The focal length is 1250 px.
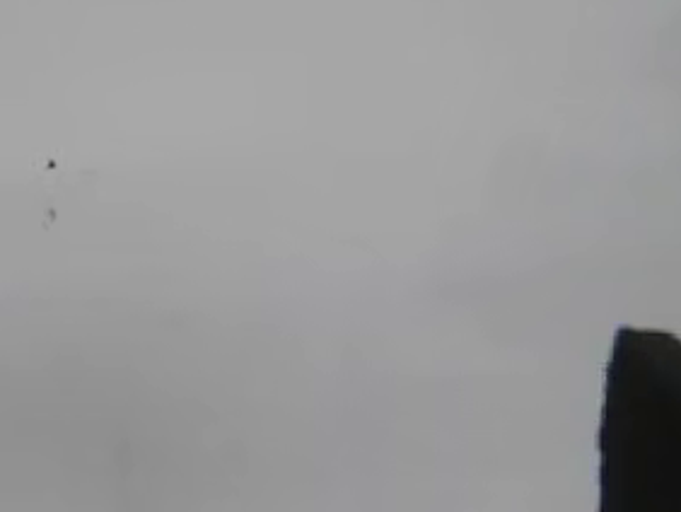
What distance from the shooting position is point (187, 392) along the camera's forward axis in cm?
37.2

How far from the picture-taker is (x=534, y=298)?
0.39 m

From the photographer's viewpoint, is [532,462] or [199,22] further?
[199,22]

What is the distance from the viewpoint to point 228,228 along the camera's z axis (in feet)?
1.31

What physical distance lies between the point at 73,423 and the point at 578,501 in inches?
5.68

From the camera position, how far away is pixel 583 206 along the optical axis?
0.40 m

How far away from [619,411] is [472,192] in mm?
288

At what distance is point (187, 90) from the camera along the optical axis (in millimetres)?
425

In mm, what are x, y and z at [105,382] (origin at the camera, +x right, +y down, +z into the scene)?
(-70, 37, 373)

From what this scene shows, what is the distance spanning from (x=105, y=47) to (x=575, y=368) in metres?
0.20

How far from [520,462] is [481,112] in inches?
4.75

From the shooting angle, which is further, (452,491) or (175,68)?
(175,68)

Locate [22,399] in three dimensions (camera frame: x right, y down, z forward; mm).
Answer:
(-94, 42, 371)

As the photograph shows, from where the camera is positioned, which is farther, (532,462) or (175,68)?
(175,68)

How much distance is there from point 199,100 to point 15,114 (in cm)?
6.3

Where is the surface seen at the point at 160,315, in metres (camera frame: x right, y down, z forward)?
(-0.055, 0.018, 0.384)

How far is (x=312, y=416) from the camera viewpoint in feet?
1.21

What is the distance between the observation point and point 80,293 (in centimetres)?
38.8

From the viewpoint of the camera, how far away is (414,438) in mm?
365

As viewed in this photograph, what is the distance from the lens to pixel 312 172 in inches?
16.10

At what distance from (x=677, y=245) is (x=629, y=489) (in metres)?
0.29
